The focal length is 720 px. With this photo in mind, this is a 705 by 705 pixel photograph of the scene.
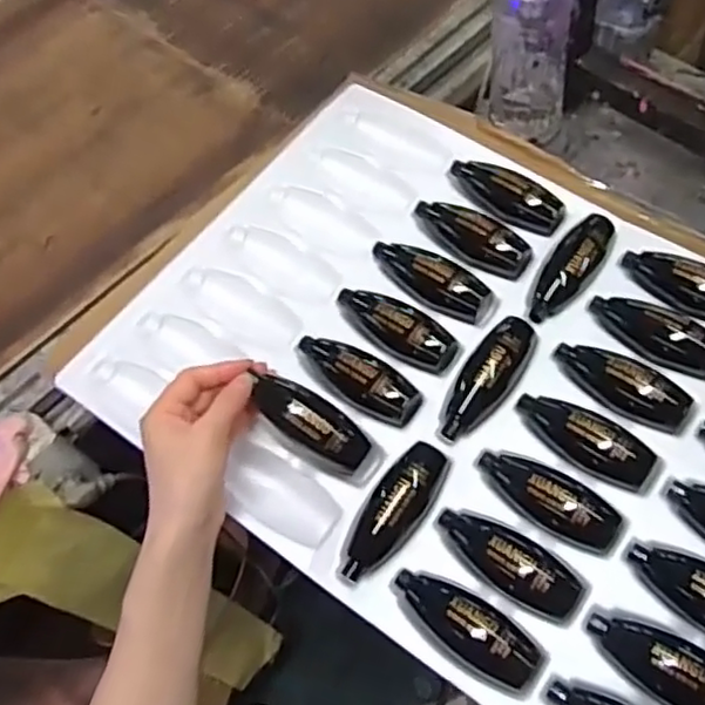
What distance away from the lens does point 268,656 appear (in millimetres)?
1179

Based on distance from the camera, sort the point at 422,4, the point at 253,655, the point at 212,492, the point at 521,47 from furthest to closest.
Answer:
the point at 253,655 → the point at 422,4 → the point at 521,47 → the point at 212,492

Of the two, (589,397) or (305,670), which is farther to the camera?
(305,670)

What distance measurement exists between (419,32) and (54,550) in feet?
2.228

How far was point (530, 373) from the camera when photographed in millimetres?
516

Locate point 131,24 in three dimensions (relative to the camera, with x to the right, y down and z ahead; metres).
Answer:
(-0.253, -0.385, 0.920)

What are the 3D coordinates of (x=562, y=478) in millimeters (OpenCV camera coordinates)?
(145, 87, 478)

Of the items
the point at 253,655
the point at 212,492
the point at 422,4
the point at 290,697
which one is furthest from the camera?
the point at 290,697

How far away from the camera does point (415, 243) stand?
59.2 cm

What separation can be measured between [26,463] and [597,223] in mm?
510

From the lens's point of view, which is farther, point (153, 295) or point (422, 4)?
point (422, 4)

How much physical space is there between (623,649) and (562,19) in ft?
1.555

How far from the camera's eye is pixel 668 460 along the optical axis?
46.4 cm

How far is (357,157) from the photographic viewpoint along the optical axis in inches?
25.33

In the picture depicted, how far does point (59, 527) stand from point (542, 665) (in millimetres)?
486

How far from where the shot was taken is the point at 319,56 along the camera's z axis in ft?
2.767

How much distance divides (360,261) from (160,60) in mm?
442

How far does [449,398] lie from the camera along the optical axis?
522 mm

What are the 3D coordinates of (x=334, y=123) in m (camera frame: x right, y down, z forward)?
(-0.012, -0.202, 0.663)

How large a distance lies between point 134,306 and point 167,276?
3.7 centimetres

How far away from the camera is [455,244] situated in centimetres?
59.1

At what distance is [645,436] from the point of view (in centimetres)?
47.6

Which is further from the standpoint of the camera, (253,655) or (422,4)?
(253,655)
